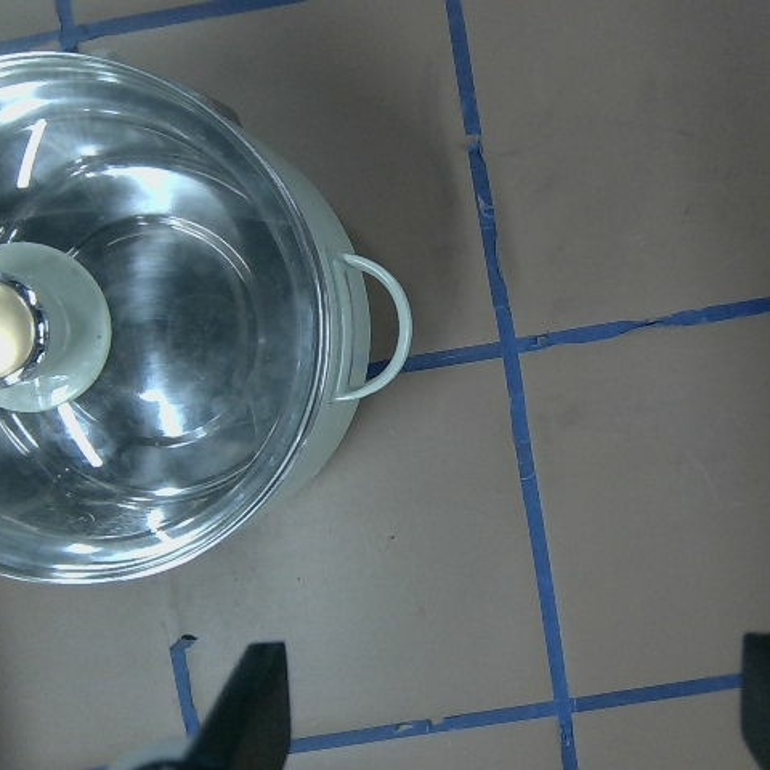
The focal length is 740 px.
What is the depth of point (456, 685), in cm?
48.6
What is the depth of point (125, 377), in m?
0.381
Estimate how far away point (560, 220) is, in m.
0.465
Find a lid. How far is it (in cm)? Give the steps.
Position in the image: (180, 321)
Endpoints: (132, 69), (132, 575)
Size in pixels = 575 - 69 = 506 px
Real size ≈ 23.6 cm
Distance from the camera = focal length · real size / size in pixels = 740 · 23.6 / 506 = 34.5 cm
